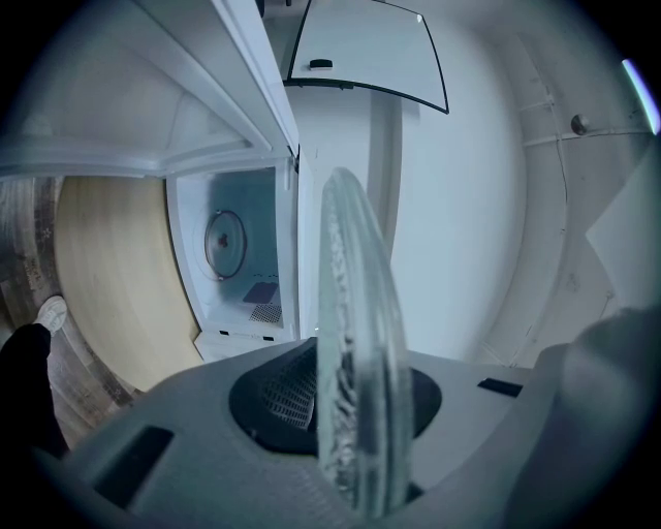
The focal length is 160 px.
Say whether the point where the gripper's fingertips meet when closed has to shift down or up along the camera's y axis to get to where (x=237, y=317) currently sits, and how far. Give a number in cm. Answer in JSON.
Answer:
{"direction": "down", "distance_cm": 6.6}

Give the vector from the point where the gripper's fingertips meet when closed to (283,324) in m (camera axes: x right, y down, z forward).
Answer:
(-0.103, 0.071, 0.183)

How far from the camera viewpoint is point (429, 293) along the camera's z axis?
105.7 cm

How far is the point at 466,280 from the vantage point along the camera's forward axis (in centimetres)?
105.9

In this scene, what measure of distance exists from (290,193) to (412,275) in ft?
3.368

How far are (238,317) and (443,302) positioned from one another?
1390mm

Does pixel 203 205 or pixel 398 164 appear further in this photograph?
pixel 398 164

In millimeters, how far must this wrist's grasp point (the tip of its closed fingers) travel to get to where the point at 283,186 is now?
192

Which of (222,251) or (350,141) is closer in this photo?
(222,251)

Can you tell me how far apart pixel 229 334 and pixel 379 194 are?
3.513ft

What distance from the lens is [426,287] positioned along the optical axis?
1.039 m

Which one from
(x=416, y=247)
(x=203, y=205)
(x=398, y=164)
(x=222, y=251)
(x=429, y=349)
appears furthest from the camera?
(x=429, y=349)

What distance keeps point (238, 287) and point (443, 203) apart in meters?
1.215

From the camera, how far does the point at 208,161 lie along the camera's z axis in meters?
0.151

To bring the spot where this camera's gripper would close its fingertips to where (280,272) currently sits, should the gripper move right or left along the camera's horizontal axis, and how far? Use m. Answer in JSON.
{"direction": "left", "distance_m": 0.088}

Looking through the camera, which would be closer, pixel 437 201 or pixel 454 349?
pixel 437 201

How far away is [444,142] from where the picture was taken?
0.752 meters

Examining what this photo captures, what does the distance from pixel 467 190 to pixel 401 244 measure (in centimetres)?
68.2

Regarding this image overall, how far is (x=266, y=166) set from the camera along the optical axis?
0.602ft

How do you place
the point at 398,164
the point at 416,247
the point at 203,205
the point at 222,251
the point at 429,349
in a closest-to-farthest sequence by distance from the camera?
the point at 203,205
the point at 222,251
the point at 398,164
the point at 416,247
the point at 429,349

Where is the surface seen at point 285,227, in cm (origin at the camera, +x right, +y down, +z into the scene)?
(-6.4, -5.0, 21.4)

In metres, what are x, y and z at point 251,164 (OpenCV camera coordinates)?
(-0.106, -0.132, 0.176)

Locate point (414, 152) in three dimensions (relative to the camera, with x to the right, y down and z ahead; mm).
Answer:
(515, -682, 773)

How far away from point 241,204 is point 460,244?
4.426 feet

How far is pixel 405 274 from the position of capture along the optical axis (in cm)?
99.3

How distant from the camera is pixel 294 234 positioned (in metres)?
0.217

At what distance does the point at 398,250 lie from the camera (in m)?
0.942
